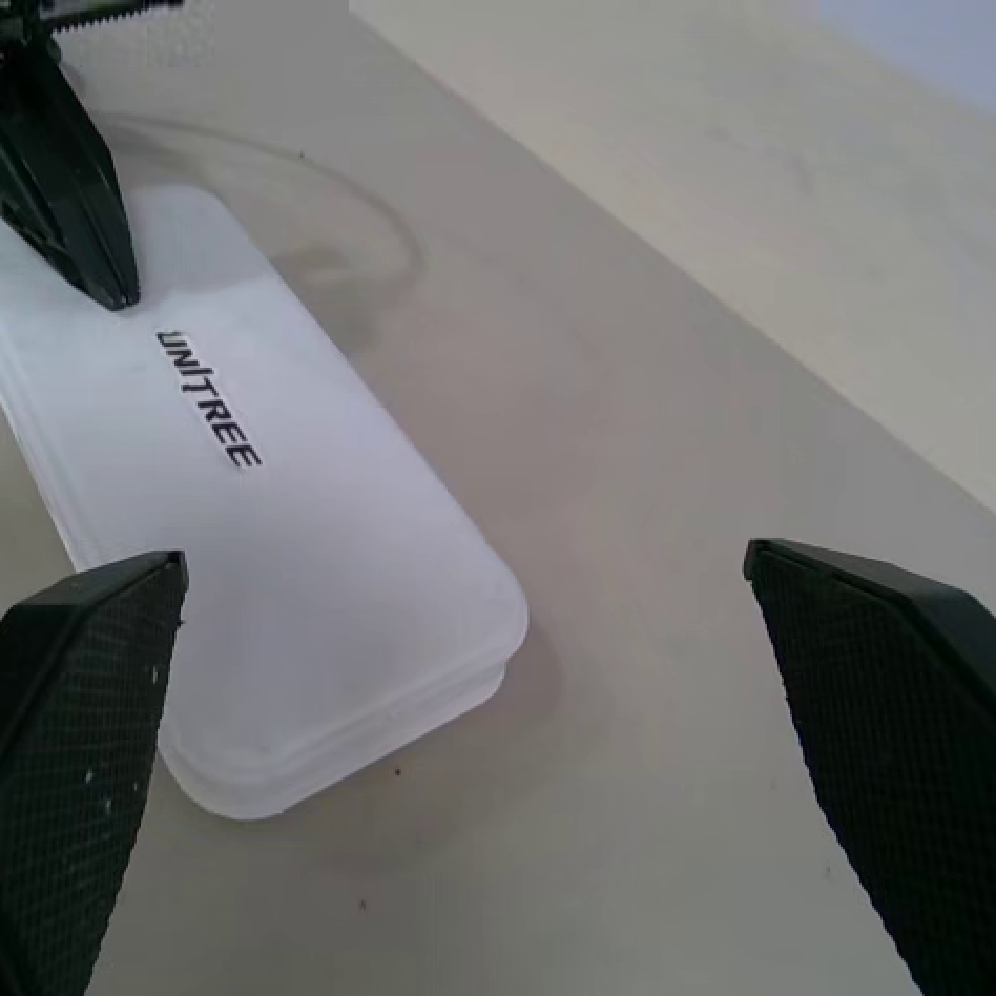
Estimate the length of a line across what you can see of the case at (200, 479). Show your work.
True size ≈ 8.1 cm
Edges: (64, 543), (375, 398)
Size in pixels = √((375 − 64)² + (543 − 398)²) = 343 px
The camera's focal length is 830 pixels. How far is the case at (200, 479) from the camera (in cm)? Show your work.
Depth = focal length × true size ÷ size in pixels = 830 × 8.1 ÷ 343 = 19.6 cm
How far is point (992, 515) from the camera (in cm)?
26.8
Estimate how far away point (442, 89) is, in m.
0.382
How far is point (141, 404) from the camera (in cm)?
20.0
